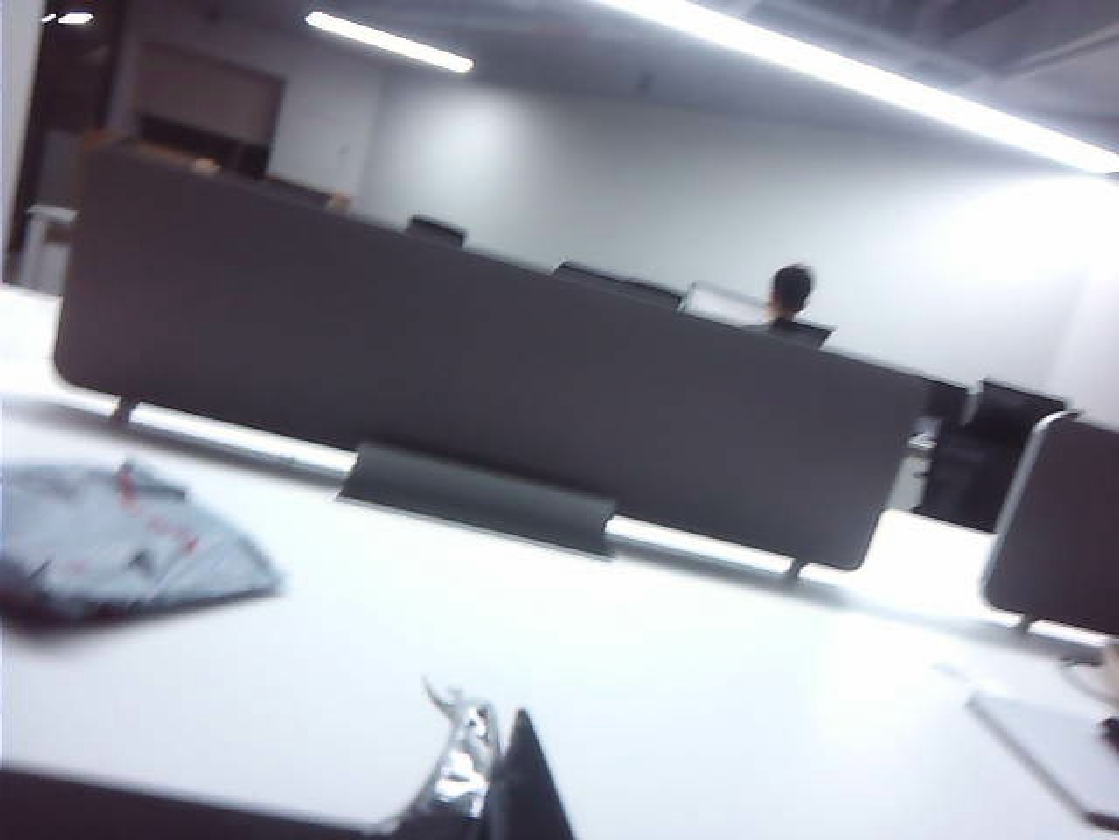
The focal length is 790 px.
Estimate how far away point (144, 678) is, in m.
0.577
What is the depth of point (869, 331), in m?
4.949
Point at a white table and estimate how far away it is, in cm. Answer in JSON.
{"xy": [700, 685], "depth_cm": 80.5}
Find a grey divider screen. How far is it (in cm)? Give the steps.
Pixel: (471, 377)
Endpoints: (71, 259), (892, 483)
Size in the image = √((892 − 71)² + (483 − 259)²) = 851 px
Actual size ≈ 118.9 cm
Distance from the camera = focal length × actual size / size in the image = 790 × 118.9 / 851 = 110.4 cm
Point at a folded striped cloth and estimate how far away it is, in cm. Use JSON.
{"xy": [123, 541], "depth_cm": 69.1}
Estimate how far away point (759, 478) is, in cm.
120.3
